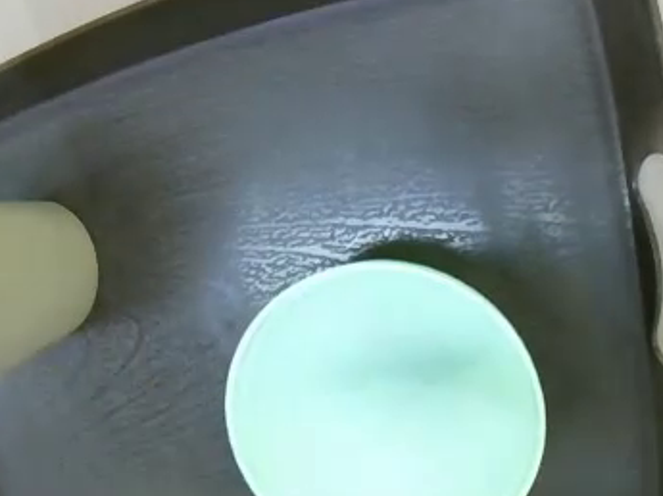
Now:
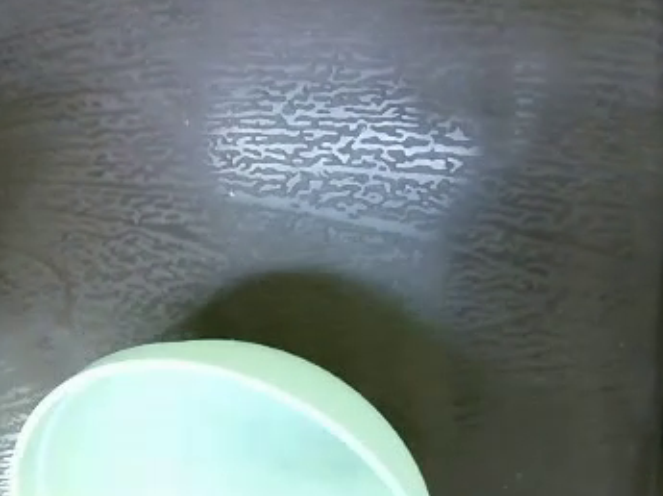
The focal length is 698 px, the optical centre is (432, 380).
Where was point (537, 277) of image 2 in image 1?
[546, 243]
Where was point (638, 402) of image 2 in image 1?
[627, 316]
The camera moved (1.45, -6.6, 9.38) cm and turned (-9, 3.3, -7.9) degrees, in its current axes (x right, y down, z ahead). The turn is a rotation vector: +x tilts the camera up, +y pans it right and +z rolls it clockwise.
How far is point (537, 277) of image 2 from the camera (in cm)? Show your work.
Match in image 1: (546, 243)
Lens distortion: small
With the camera's turn undone = (546, 243) rotated by (9, -3.3, 7.9) degrees = (535, 142)
Parallax in y = 142 − 277 = -135 px
Pixels from centre = 142 − 380 = -238 px
Depth = (focal length × move down − pixels from centre × move ahead) ÷ parallax = (698 × (-6.6) − (-238) × 9.38) ÷ (-135) = (-4606.8 − (-2232.44)) ÷ (-135) = -2374.36 ÷ (-135) = 17.6 cm
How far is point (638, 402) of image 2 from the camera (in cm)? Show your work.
Match in image 1: (627, 316)
Lens distortion: too large to triangulate
Depth ≈ 18.2 cm
